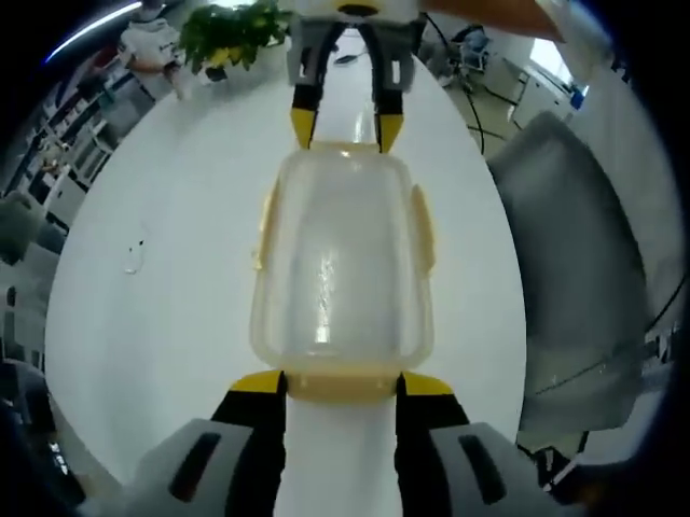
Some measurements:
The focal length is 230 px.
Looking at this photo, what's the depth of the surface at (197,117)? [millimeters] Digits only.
426
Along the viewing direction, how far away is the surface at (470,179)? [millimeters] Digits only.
302
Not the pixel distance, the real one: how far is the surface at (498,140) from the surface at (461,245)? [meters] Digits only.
2.243
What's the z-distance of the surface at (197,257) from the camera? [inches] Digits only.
10.4
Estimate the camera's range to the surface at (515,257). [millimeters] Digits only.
252
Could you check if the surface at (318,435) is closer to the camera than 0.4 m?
yep
